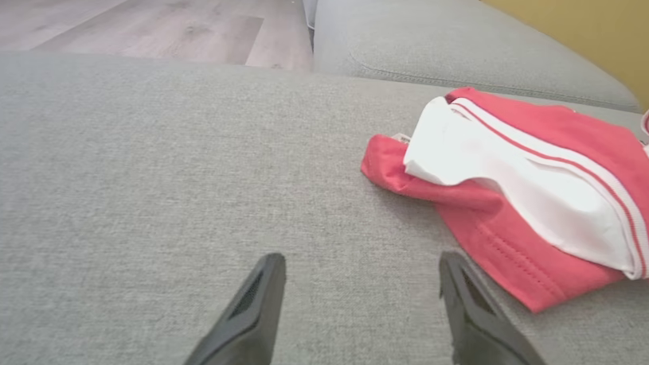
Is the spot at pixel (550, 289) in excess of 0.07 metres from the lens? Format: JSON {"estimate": true}
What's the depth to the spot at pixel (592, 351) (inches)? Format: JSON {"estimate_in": 5.8}
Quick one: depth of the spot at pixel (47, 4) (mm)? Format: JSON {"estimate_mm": 2017}
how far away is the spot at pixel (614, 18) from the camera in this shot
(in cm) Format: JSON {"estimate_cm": 82.1}
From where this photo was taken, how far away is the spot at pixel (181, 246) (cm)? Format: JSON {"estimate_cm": 17.7}
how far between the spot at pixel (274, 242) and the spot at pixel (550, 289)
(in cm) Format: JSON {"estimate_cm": 12.4}
